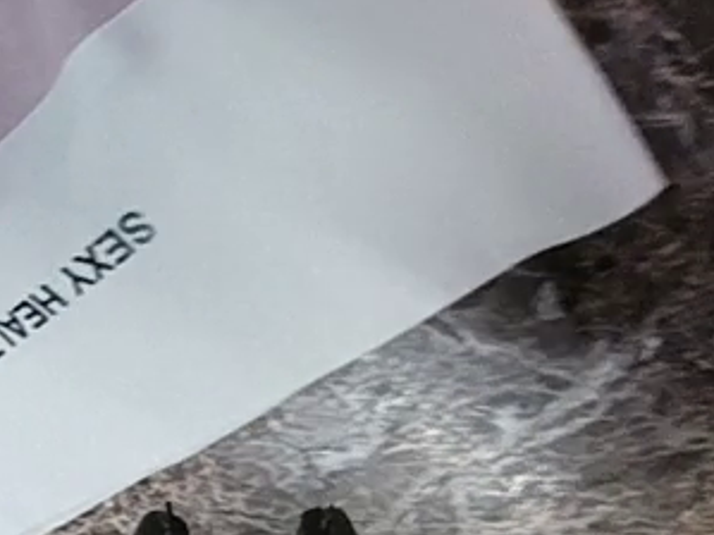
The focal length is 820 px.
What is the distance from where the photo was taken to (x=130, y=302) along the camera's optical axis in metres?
0.154

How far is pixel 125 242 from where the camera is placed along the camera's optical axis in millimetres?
151

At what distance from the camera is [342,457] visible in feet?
0.500

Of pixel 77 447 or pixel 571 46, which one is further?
pixel 77 447

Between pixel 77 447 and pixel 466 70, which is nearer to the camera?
pixel 466 70

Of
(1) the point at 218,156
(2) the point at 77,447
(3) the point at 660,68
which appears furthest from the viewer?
(2) the point at 77,447

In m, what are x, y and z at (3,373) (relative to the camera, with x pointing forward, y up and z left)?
(0.169, -0.025, 0.077)

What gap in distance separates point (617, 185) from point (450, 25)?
0.037 metres

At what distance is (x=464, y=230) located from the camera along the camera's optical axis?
0.441 ft

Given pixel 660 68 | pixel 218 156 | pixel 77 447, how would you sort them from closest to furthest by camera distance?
pixel 660 68, pixel 218 156, pixel 77 447

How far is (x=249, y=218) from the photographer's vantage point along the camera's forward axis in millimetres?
143

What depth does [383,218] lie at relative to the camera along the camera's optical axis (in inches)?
5.39

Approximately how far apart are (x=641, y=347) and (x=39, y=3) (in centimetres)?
12.5

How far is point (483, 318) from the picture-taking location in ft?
0.452

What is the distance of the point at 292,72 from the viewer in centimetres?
13.3

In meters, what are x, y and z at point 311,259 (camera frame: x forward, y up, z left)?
(0.142, 0.001, 0.008)

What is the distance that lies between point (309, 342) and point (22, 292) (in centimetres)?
6.3

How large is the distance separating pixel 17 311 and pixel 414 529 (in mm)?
93

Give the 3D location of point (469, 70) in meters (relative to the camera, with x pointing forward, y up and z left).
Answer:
(0.126, 0.031, -0.018)

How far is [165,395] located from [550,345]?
0.245ft

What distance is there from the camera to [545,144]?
0.127 m

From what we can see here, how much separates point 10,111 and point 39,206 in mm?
20

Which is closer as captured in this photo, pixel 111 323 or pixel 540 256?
pixel 540 256
